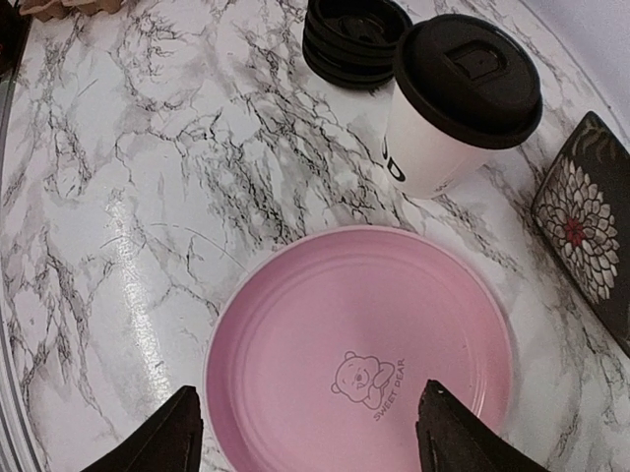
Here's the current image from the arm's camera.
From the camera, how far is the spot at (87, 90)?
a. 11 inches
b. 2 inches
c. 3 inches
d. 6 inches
a.
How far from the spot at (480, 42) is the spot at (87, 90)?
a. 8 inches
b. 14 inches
b.
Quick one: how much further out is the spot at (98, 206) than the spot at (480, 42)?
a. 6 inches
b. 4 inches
b.
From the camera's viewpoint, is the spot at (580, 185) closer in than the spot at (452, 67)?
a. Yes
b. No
b.
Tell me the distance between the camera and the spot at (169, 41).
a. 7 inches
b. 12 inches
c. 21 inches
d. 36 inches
b.
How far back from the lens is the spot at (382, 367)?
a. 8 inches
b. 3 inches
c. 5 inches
a.
